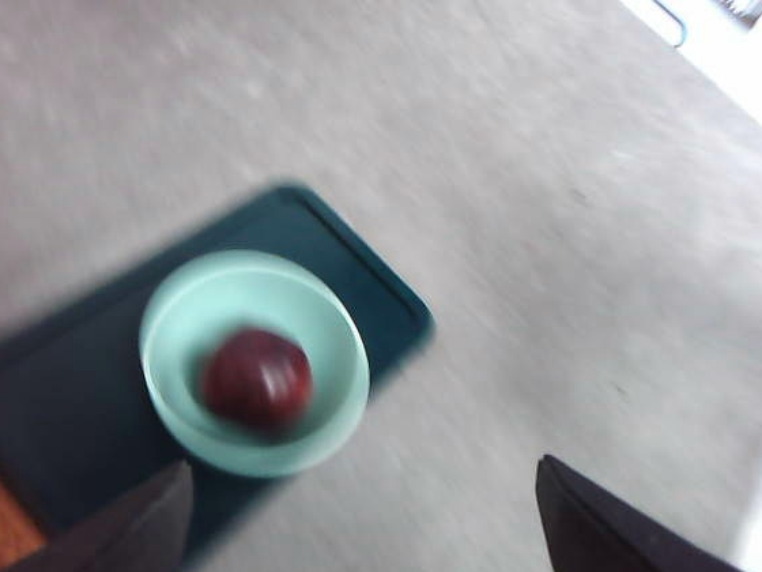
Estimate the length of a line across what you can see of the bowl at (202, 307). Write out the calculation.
Real span ≈ 12.1 cm
Edge pixels: (156, 410), (348, 314)
Span in the image = √((348 − 156)² + (410 − 314)²) = 215 px
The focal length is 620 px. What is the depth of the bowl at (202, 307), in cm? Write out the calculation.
Distance = focal length × real span ÷ span in the image = 620 × 12.1 ÷ 215 = 34.9 cm
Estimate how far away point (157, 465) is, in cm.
34.7
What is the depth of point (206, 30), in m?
0.521
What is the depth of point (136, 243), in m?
0.409
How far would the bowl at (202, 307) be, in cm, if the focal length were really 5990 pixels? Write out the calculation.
Distance = focal length × real span ÷ span in the image = 5990 × 12.1 ÷ 215 = 337.1 cm
